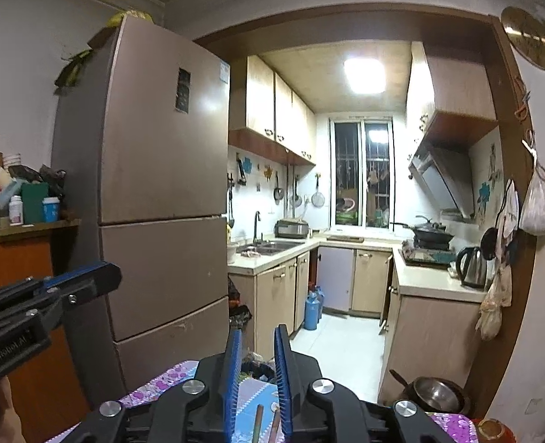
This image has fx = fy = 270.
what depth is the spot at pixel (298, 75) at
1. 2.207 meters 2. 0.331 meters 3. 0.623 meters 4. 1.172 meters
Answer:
1.
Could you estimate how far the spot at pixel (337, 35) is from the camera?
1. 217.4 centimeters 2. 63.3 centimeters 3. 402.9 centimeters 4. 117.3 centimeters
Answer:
4.
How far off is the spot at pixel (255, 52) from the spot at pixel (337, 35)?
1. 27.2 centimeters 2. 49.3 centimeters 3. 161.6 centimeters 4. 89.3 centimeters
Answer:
2.
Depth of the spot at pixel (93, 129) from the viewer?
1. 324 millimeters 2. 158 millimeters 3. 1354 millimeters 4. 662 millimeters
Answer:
4.
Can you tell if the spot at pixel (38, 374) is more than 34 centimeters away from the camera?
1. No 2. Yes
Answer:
2.
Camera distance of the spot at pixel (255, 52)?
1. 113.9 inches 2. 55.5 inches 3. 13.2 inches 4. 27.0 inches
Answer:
2.
